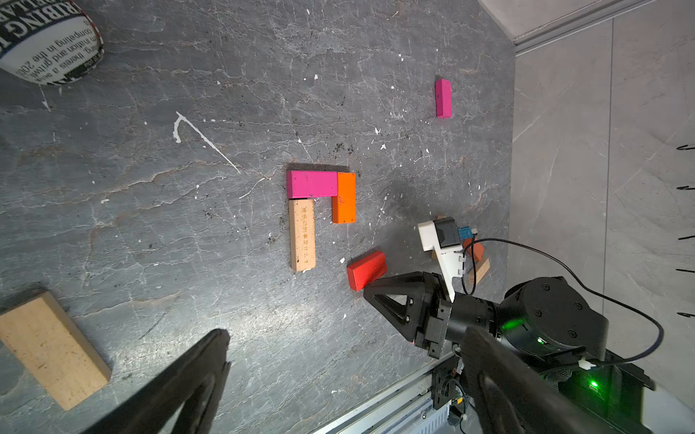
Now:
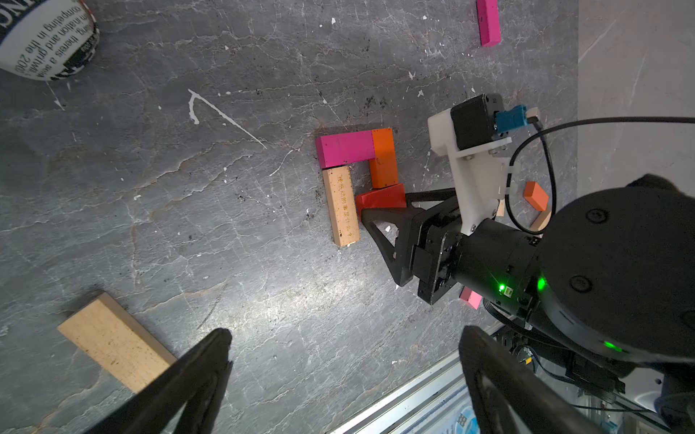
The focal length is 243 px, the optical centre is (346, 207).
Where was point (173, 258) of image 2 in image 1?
[128, 264]
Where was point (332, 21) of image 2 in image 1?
[315, 77]
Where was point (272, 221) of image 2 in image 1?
[234, 240]
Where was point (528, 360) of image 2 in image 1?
[459, 400]
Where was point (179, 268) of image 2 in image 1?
[133, 275]
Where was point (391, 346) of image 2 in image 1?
[332, 375]
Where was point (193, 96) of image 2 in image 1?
[180, 118]
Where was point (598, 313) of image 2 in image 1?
moved
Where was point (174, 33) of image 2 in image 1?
[173, 62]
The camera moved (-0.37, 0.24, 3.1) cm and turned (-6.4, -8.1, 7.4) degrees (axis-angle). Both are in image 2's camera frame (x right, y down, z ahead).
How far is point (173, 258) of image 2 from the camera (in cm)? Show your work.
In image 1: (128, 264)
Lens distortion: small
With the camera's turn undone = (128, 264) rotated by (6.4, 8.1, -7.4) degrees = (193, 254)
Parallax in x = 193 - 173 = 20 px
Pixels from centre = 193 - 346 = -153 px
Depth = (focal length × move right - pixels from centre × move ahead) / parallax = (243 × (-0.37) - (-153) × 3.1) / 20 = (-89.91 - (-474.3)) / 20 = 384.39 / 20 = 19.2 cm
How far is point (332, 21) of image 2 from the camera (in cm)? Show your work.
In image 1: (315, 77)
Lens distortion: small, but non-square pixels can throw off triangulation
Depth ≈ 24.8 cm
